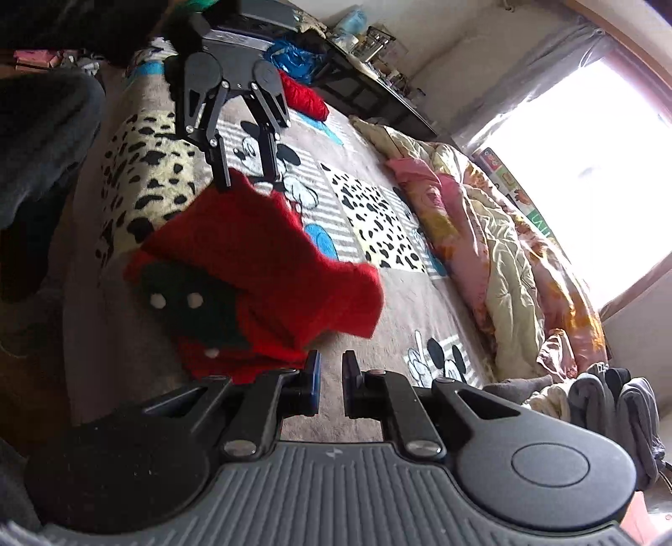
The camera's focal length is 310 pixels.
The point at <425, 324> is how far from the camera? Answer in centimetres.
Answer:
61.9 centimetres
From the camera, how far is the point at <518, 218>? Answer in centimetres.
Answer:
112.9 centimetres
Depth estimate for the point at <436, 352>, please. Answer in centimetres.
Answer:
58.6 centimetres
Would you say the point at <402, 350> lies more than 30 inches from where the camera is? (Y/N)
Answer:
N
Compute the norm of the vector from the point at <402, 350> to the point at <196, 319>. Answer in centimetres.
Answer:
35.8 centimetres
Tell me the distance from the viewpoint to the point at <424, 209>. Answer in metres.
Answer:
0.999 metres
